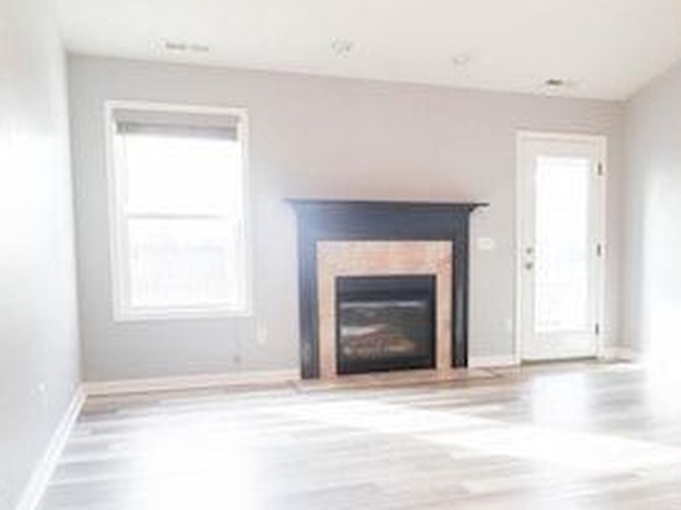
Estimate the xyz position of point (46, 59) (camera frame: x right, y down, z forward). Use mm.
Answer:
(-1684, -1131, 4798)

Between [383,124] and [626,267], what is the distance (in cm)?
282

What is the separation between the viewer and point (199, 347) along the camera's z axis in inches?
242

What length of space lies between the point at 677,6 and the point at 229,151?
3728mm

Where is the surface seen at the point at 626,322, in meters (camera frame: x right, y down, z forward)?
(2.92, 0.68, 6.88)

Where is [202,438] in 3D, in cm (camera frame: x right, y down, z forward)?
(-81, 112, 446)

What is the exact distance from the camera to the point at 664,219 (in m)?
6.31

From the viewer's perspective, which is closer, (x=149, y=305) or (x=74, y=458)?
(x=74, y=458)

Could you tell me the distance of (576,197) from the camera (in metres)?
6.99

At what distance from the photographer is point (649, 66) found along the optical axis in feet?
20.7

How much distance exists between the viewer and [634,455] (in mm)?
3684

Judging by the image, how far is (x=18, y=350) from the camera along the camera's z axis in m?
3.37

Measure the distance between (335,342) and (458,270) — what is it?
4.31ft

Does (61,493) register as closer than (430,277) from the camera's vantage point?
Yes

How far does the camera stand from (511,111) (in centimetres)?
679

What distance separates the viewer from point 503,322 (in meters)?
6.73

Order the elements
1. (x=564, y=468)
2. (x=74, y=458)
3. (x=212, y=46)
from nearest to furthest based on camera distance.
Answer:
(x=564, y=468) < (x=74, y=458) < (x=212, y=46)

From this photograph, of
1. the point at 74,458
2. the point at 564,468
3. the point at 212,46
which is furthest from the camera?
the point at 212,46

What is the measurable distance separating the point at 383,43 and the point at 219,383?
9.99 feet

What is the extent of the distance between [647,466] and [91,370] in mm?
4335

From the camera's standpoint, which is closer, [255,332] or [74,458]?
[74,458]

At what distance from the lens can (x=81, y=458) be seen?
4154 millimetres

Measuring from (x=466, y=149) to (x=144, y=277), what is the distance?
118 inches
